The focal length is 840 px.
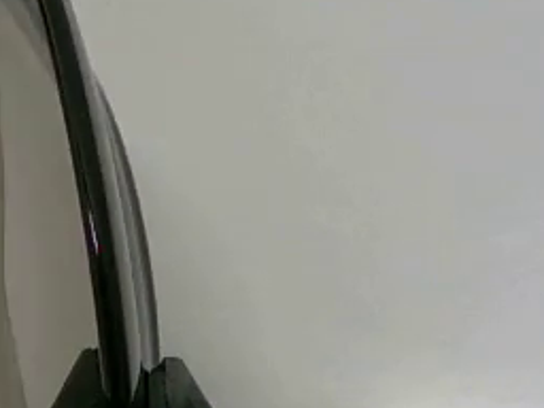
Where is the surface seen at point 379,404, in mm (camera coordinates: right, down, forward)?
(42, 81, 340)

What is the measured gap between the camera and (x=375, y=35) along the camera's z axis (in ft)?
1.27

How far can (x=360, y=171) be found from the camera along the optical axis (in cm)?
36.9

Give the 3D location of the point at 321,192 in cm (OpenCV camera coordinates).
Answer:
(2.0, -0.5, 36.9)

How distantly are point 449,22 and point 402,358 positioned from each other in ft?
0.49

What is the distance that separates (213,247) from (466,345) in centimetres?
11.1

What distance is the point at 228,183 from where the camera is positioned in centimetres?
37.5

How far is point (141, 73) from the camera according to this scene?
397 mm

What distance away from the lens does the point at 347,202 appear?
0.37 meters

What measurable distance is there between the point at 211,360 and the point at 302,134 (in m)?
0.11

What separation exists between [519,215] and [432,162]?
1.61 inches

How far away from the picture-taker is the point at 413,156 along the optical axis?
368 mm

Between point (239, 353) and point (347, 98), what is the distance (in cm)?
12.2

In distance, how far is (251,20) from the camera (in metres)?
0.40

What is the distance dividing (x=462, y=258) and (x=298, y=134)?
0.09 meters

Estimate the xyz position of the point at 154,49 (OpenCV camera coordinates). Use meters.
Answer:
(-0.057, -0.073, 0.400)

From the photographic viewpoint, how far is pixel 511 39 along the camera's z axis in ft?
1.24

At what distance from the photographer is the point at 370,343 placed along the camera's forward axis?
0.35 m
